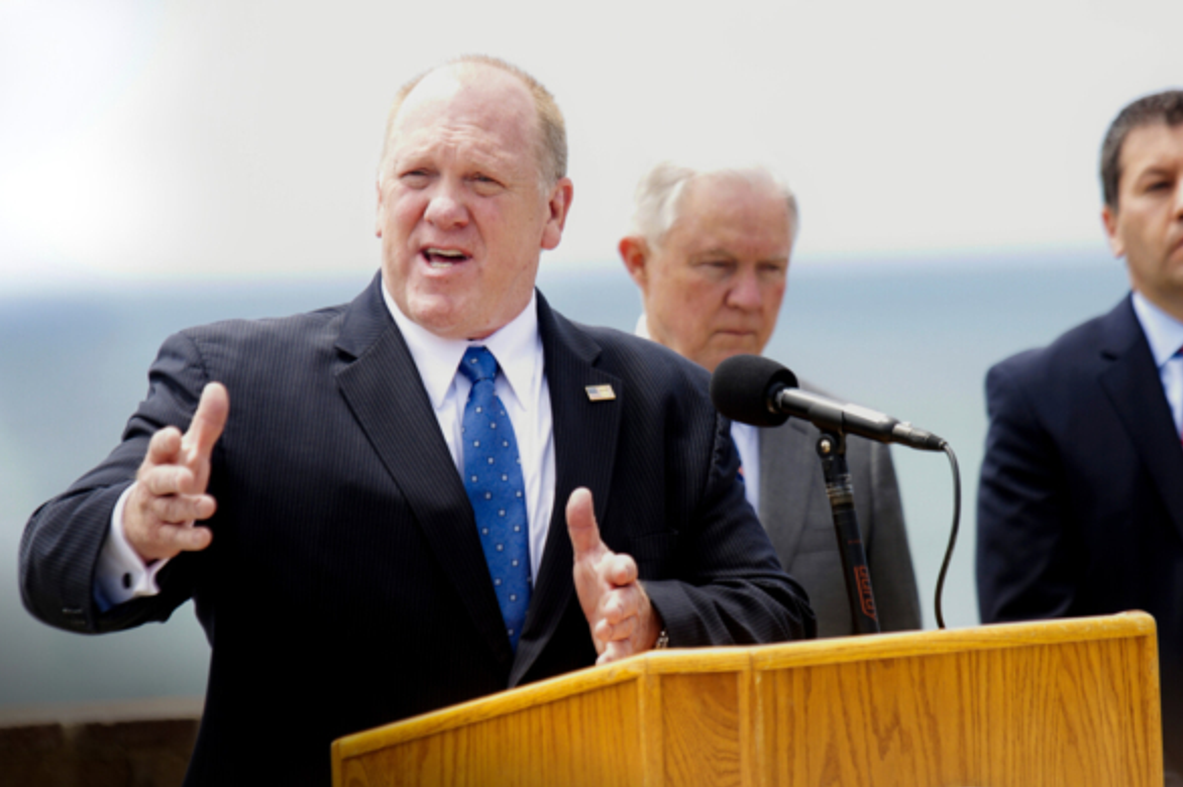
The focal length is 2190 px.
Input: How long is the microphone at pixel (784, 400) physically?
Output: About 0.20 meters.
